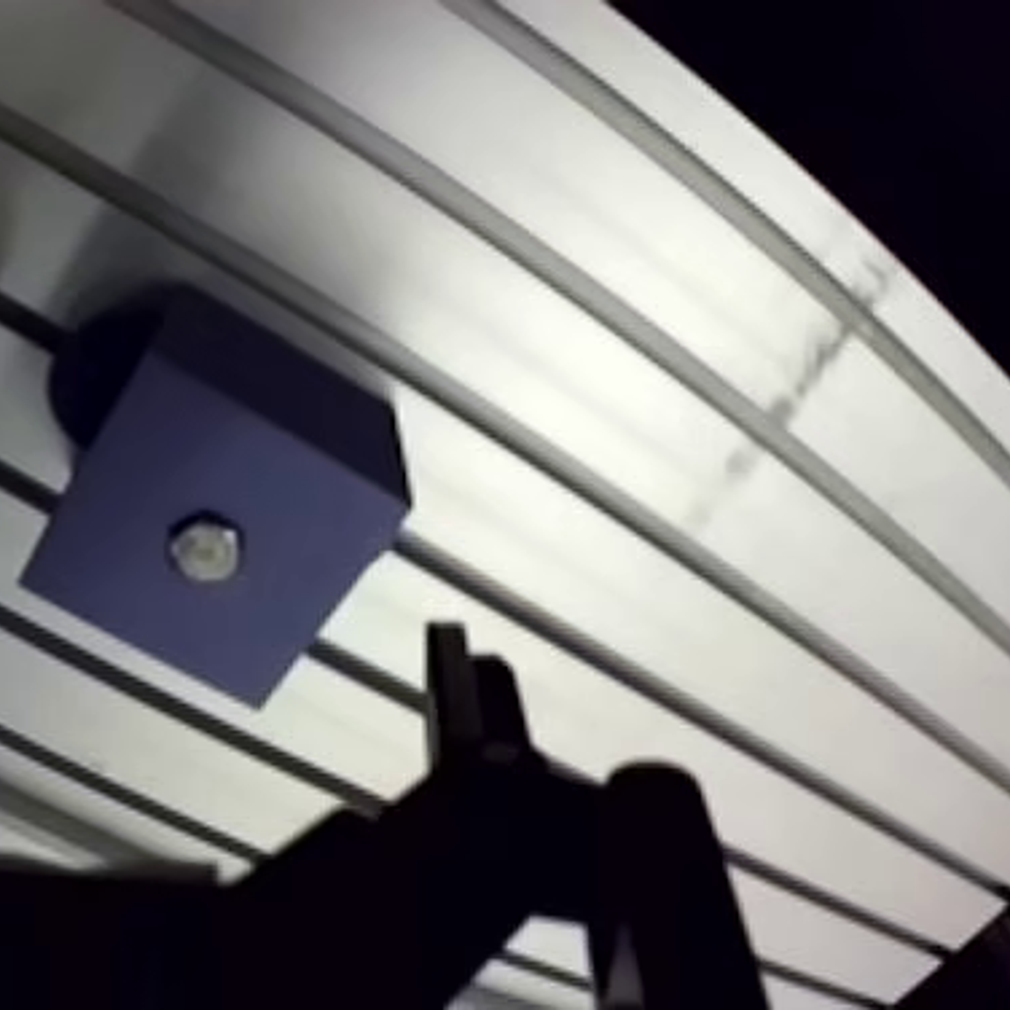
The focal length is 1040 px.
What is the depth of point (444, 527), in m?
0.333
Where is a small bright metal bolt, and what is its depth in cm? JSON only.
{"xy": [205, 538], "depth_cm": 25.3}
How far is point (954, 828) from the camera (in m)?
0.420
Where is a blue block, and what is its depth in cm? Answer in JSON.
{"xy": [237, 436], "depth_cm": 24.2}
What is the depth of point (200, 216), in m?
0.284
